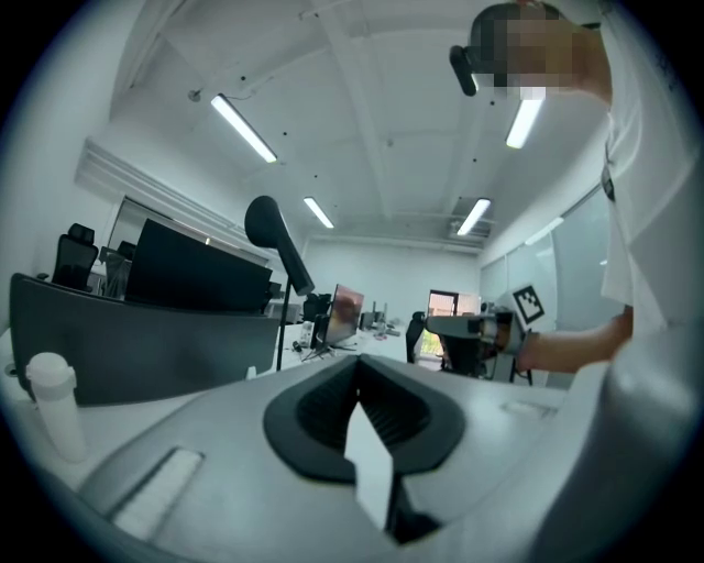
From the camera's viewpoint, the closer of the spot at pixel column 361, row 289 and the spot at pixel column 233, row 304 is the spot at pixel column 233, row 304.
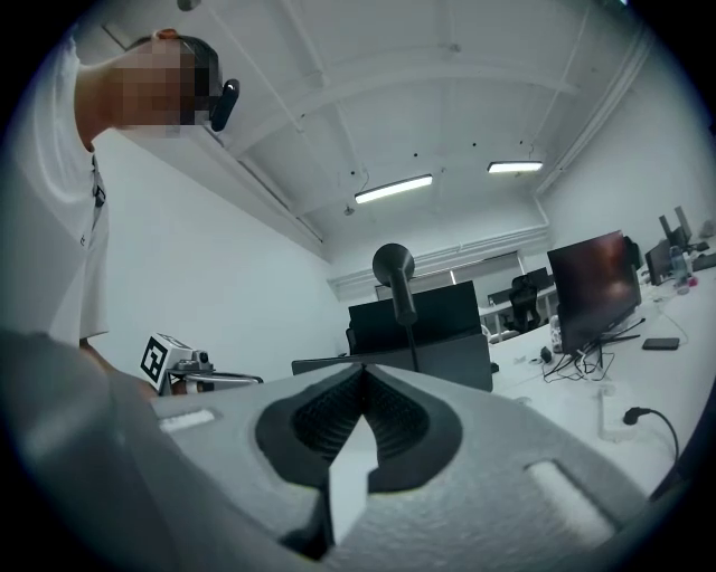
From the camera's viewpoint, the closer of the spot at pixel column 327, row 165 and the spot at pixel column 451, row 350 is the spot at pixel column 451, row 350.
